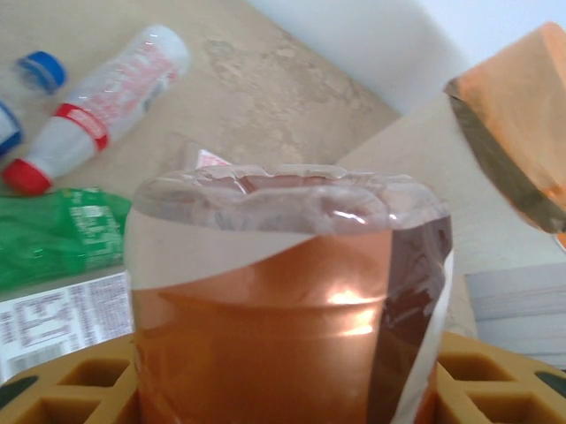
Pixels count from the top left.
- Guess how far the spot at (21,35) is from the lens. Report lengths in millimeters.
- 308 mm
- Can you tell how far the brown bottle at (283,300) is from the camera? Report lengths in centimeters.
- 5.0 cm
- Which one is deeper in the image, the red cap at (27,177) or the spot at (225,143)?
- The spot at (225,143)
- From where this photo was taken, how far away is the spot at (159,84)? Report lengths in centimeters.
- 32.7 cm
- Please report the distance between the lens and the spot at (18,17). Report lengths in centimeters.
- 31.1 cm
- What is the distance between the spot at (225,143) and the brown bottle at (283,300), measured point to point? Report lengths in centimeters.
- 39.2 cm
